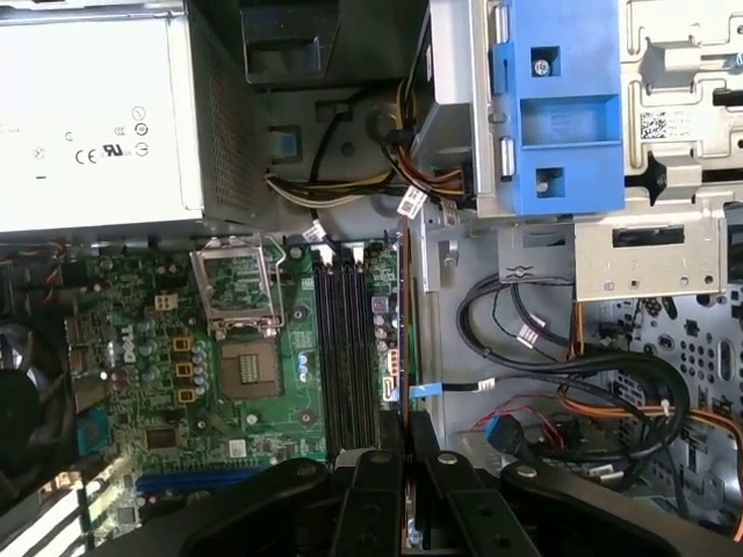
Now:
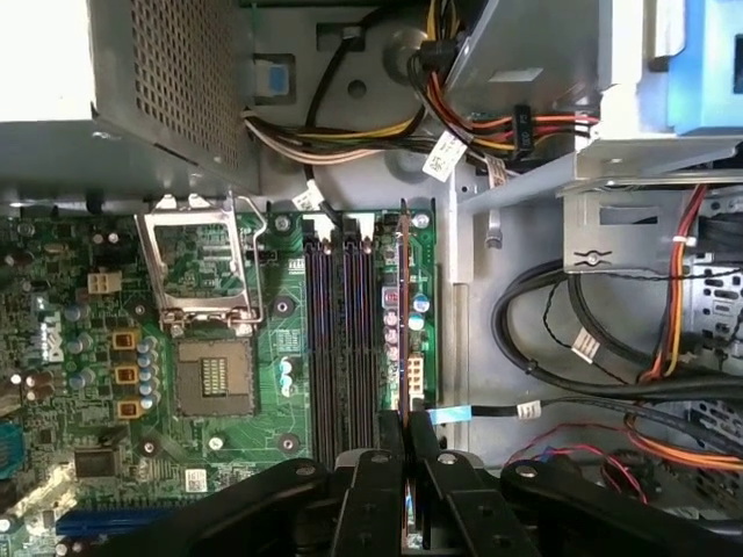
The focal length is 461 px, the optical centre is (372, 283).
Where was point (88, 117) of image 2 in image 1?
[200, 217]
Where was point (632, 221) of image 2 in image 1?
[546, 244]
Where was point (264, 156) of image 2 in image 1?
[280, 201]
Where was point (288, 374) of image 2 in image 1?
[304, 364]
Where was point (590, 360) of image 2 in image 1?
[531, 345]
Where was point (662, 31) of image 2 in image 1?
[505, 162]
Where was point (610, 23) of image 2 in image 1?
[476, 160]
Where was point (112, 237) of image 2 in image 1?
[171, 268]
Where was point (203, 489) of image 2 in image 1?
[243, 454]
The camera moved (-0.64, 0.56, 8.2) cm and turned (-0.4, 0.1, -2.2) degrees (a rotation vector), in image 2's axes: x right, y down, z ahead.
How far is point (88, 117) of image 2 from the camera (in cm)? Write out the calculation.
Match in image 1: (200, 217)
Lens distortion: small
With the camera's turn undone = (200, 217) rotated by (0.4, -0.1, 2.2) degrees = (202, 207)
Shift in x = 202 − 88 = 114 px
Pixels from centre = 202 − 372 = -170 px
Depth = (focal length × move right − pixels from centre × move ahead) ÷ shift = (461 × (-0.64) − (-170) × 8.2) ÷ 114 = (-295.04 − (-1394)) ÷ 114 = 1098.96 ÷ 114 = 9.6 cm
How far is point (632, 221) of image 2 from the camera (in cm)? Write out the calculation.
Match in image 1: (546, 244)
Lens distortion: small
With the camera's turn undone = (546, 244) rotated by (0.4, -0.1, 2.2) degrees = (547, 247)
Shift in x = 547 − 632 = -85 px
Pixels from centre = 547 − 372 = 175 px
Depth = (focal length × move right − pixels from centre × move ahead) ÷ shift = (461 × (-0.64) − 175 × 8.2) ÷ (-85) = (-295.04 − 1435) ÷ (-85) = -1730.04 ÷ (-85) = 20.4 cm
